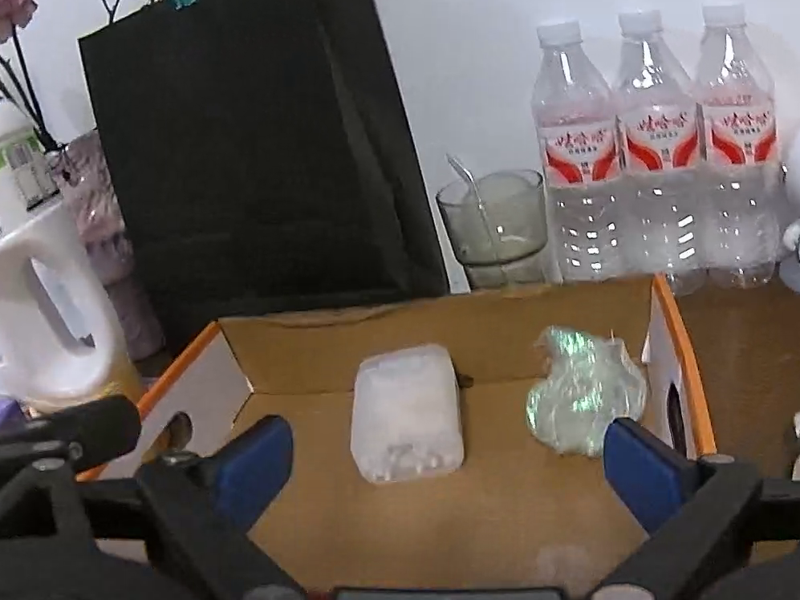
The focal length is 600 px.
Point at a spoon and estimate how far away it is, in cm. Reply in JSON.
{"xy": [473, 185], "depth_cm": 49.9}
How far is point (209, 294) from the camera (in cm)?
49.4
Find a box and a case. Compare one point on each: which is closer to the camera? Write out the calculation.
Box: pixel (434, 321), depth: about 39.9 cm
Case: pixel (406, 417), depth: about 34.5 cm
Depths: 34.5 < 39.9
Answer: case
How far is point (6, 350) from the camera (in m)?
0.329
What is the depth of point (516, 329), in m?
0.391
